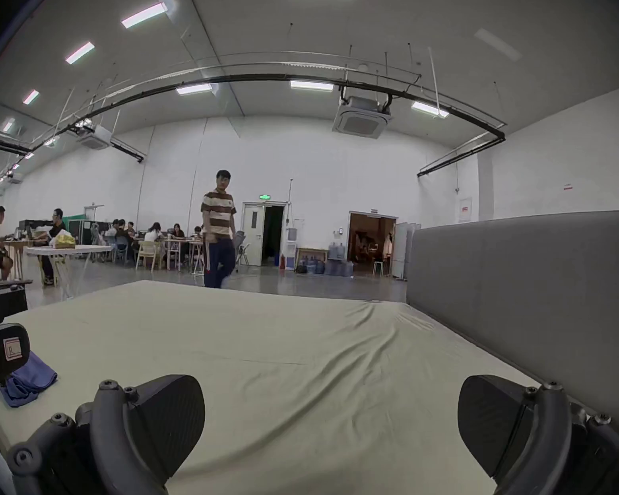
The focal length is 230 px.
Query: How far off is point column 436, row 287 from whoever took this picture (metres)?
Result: 1.038m
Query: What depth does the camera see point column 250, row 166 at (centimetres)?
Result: 711.7cm
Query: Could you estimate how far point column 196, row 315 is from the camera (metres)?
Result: 0.894m
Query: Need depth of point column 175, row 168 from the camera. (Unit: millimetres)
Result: 7037mm
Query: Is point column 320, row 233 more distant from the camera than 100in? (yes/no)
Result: yes
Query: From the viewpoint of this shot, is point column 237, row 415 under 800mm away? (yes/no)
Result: yes
